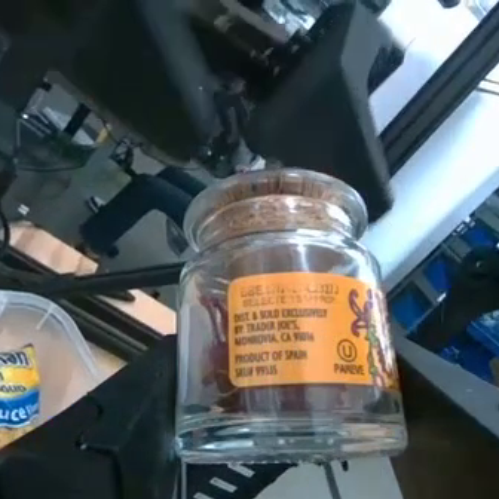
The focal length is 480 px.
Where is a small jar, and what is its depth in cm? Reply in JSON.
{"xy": [288, 379], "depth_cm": 7.4}
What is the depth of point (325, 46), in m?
0.159
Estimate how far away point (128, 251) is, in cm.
250.5
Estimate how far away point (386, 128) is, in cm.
54.8
